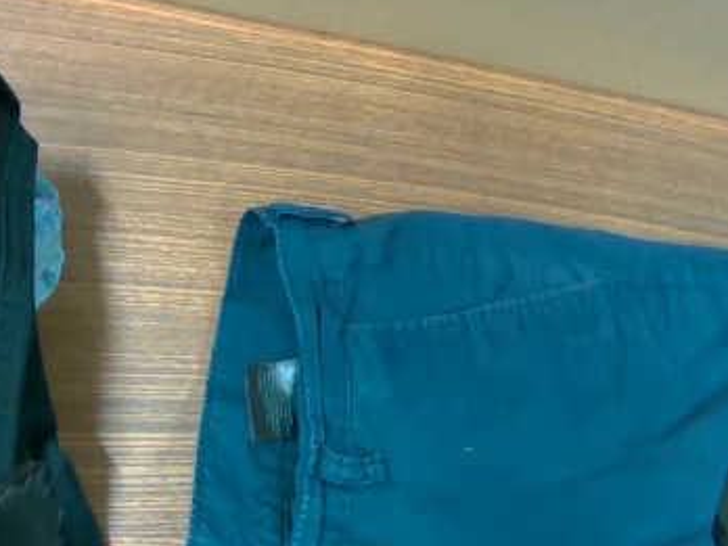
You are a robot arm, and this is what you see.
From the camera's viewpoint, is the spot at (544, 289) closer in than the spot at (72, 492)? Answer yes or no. no
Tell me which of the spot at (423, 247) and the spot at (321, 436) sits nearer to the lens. the spot at (321, 436)
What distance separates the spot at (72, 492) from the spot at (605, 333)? approximately 26.3 centimetres
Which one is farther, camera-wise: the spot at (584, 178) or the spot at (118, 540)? the spot at (584, 178)
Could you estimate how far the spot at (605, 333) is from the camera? approximately 35.8 centimetres
